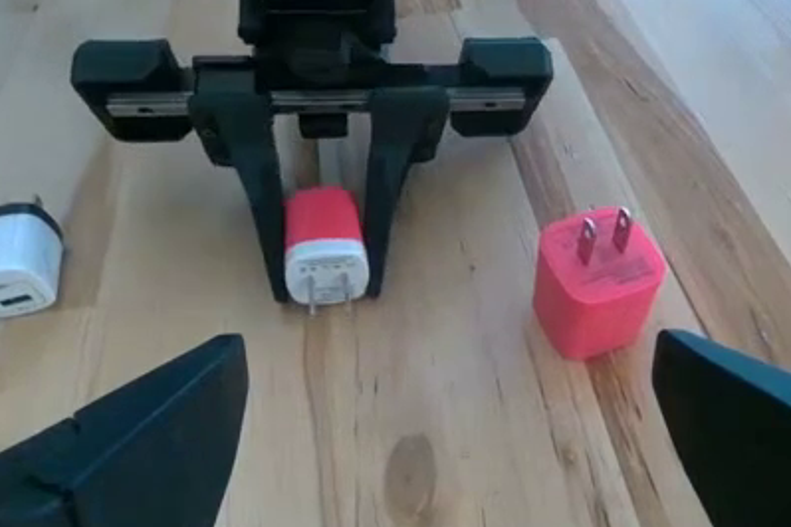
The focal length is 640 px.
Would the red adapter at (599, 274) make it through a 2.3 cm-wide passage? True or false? false
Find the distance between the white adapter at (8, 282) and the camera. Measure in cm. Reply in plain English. Roughly 24.3 cm.
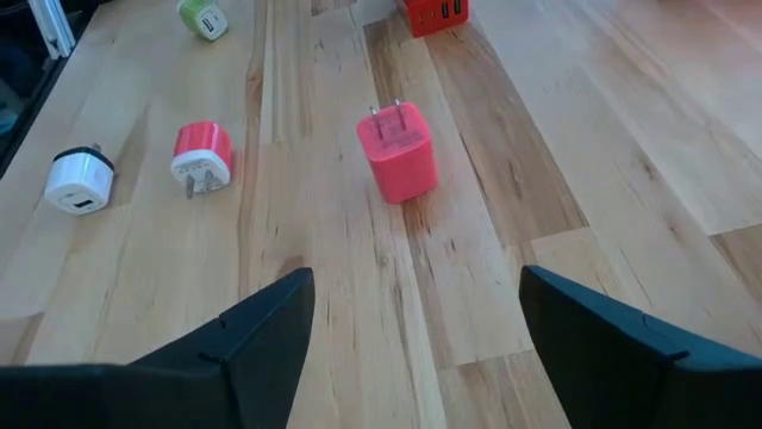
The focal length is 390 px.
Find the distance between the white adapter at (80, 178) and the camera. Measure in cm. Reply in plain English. Roughly 24.8 cm.
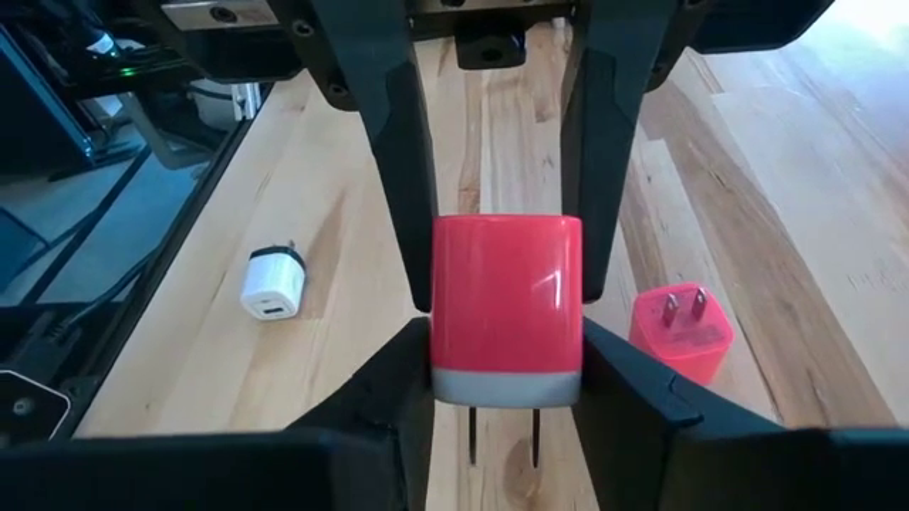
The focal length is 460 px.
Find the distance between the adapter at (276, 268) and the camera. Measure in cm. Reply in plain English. Roughly 27.0 cm.
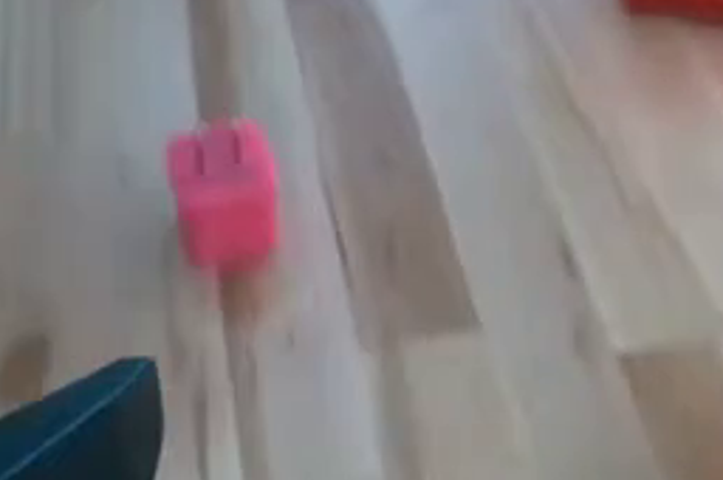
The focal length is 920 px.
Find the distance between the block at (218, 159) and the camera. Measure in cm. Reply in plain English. Roughly 31.0 cm.
